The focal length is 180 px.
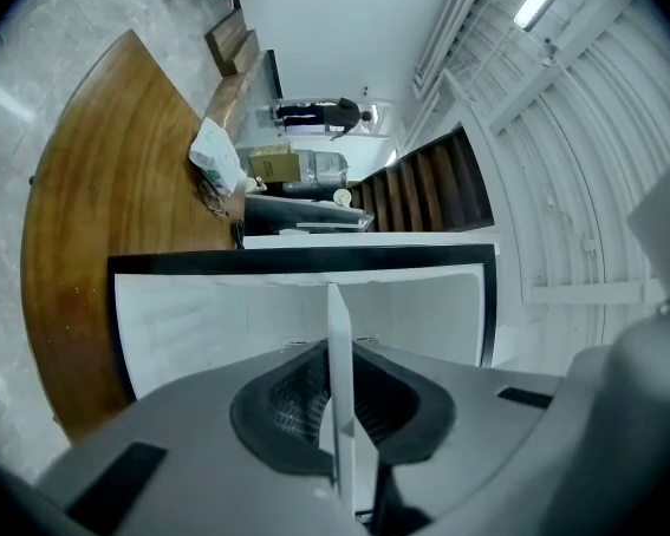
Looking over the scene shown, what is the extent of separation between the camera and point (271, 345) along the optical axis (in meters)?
0.354

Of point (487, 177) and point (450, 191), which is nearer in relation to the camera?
point (487, 177)

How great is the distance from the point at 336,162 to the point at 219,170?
6.902 feet

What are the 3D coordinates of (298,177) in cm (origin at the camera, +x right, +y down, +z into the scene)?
(-39.7, -97.8, 177.2)

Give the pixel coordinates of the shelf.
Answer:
(338,345)

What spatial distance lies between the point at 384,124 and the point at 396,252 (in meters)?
4.162

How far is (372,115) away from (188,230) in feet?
12.729

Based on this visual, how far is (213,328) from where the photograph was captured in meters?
0.334

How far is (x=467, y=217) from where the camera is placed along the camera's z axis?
5.707ft

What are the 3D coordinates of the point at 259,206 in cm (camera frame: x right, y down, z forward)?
(-57.5, -46.8, 124.6)

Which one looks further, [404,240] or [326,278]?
[404,240]

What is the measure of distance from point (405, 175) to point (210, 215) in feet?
8.570

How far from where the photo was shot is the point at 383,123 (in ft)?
9.608

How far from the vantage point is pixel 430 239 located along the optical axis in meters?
1.304

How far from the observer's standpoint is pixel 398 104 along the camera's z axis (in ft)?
7.998

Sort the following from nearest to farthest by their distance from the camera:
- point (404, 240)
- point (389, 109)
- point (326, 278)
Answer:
point (326, 278), point (404, 240), point (389, 109)

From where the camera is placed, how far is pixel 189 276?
142mm

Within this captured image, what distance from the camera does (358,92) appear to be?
7.328 feet
